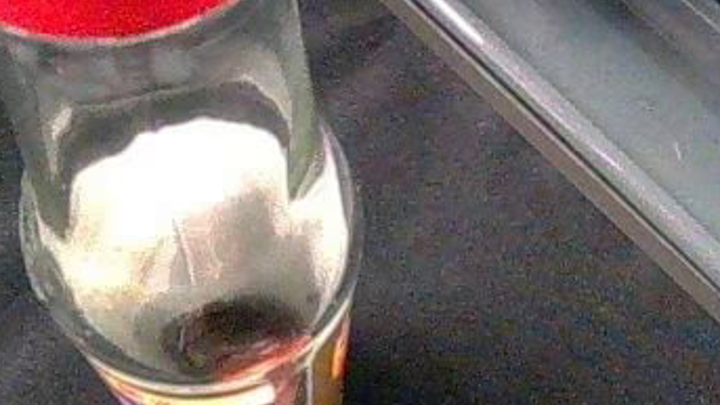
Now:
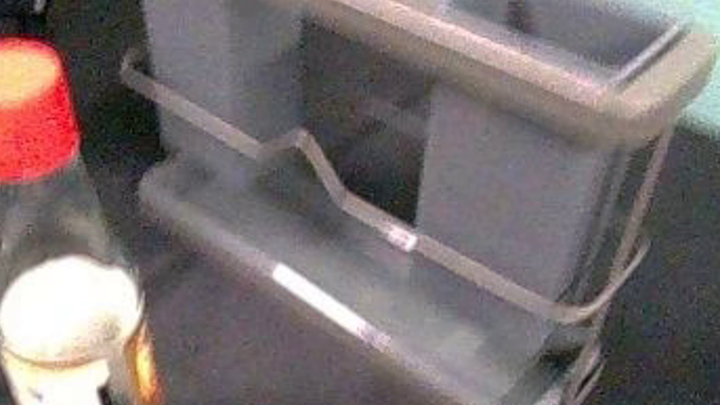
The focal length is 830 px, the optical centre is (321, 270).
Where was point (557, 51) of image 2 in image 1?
out of view
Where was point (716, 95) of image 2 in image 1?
out of view
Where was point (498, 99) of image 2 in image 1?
out of view
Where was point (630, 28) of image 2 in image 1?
out of view
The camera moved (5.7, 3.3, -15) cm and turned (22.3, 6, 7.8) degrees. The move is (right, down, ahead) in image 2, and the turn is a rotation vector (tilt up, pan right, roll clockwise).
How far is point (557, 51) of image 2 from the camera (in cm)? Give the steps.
In image 1: out of view, so can't triangulate
Depth ≈ 28.1 cm
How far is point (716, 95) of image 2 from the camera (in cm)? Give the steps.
In image 1: out of view, so can't triangulate
Depth ≈ 78.6 cm
